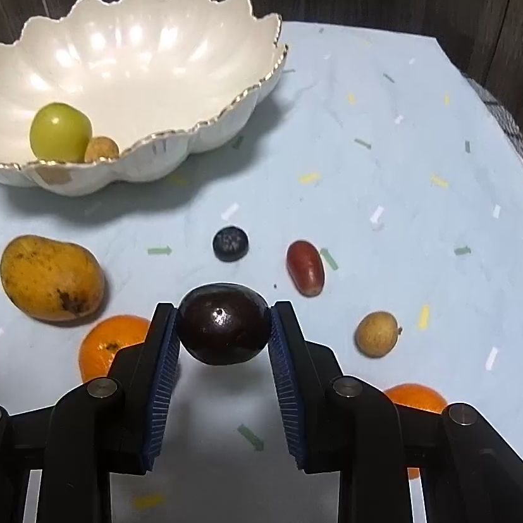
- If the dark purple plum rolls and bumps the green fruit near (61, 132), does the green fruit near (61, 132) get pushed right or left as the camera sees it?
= left
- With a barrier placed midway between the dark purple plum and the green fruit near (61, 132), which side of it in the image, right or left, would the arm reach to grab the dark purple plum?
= right
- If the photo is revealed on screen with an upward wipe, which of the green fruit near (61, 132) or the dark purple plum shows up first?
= the dark purple plum
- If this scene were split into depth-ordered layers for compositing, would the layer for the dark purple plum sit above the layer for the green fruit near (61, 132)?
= yes
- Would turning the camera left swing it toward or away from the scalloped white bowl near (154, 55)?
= toward
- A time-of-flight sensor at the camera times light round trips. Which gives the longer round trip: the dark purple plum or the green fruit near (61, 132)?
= the green fruit
